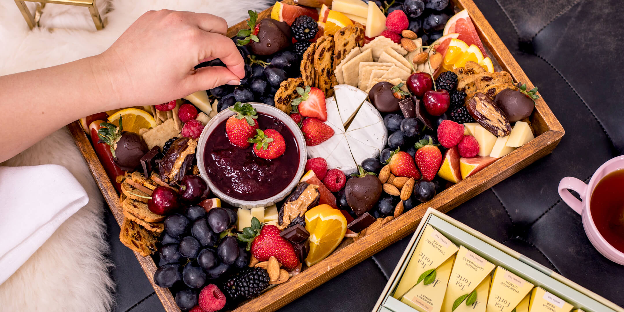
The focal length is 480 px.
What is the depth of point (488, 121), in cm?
43.7
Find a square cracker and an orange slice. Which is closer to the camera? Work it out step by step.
Square cracker: pixel (382, 47), depth ≈ 49.0 cm
Orange slice: pixel (324, 231), depth ≈ 41.7 cm
Depths: 41.7 < 49.0
Answer: orange slice
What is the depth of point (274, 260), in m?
0.406
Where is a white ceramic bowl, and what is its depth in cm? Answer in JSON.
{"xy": [264, 111], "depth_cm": 46.5}
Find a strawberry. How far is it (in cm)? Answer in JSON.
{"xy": [269, 244], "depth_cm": 41.4}
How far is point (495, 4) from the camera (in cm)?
55.3
